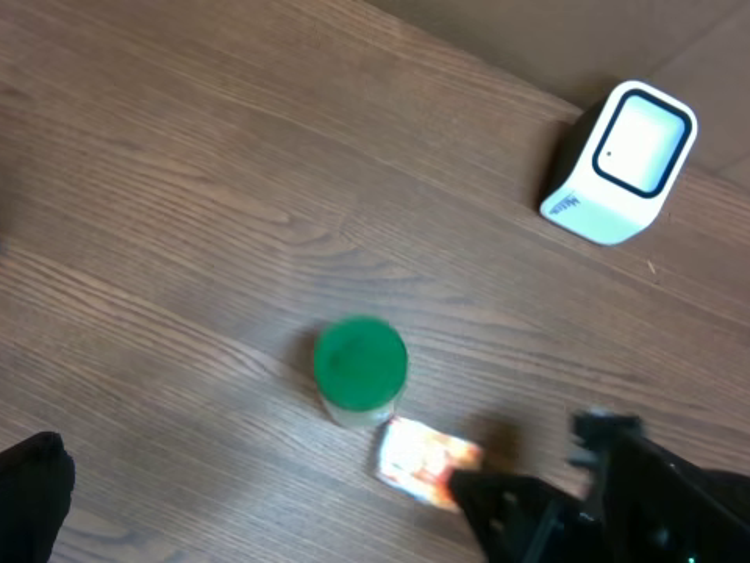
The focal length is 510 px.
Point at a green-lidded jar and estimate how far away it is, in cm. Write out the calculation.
Position in the image: (361, 352)
Opposite edges: (314, 371), (407, 371)
Size in pixels = 407 - 314 = 93 px
Real size ~ 6.3 cm
Depth = focal length * real size / size in pixels = 510 * 6.3 / 93 = 34.5 cm
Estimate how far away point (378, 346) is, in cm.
35.1
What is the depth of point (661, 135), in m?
0.450
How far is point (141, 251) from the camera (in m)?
0.429
